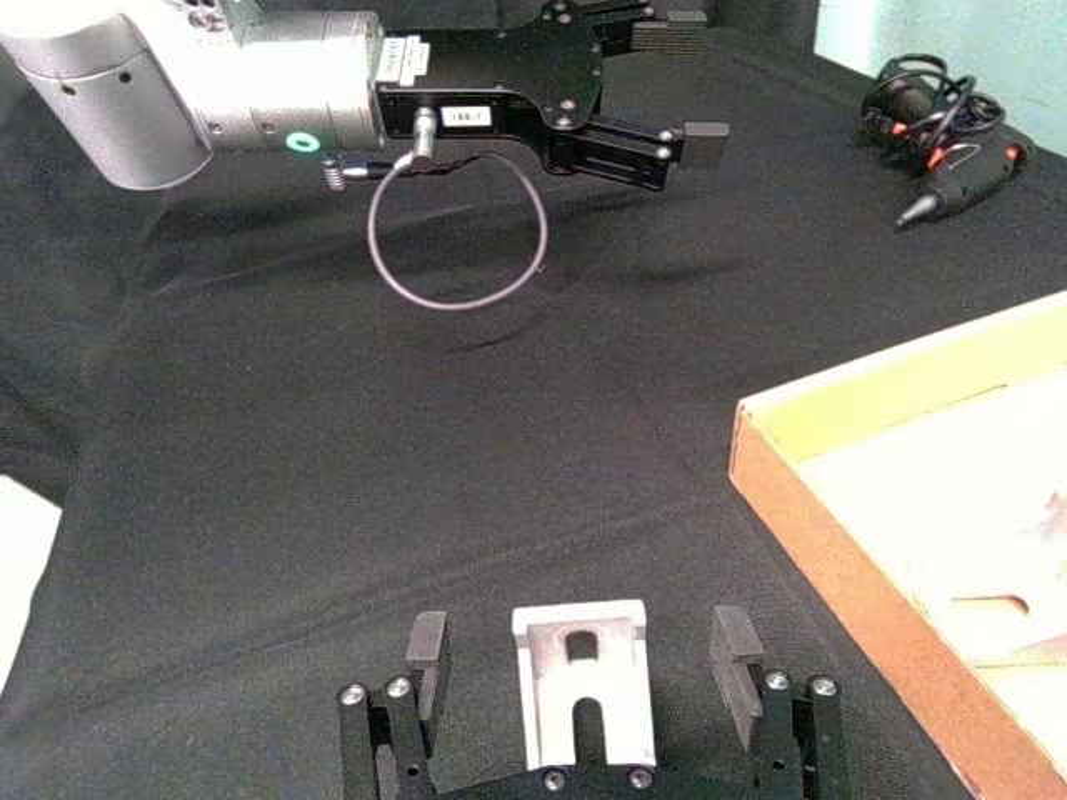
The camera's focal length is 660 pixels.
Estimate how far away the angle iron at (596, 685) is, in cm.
17.9
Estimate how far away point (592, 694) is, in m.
0.193
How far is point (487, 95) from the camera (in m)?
0.273
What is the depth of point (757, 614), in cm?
21.4
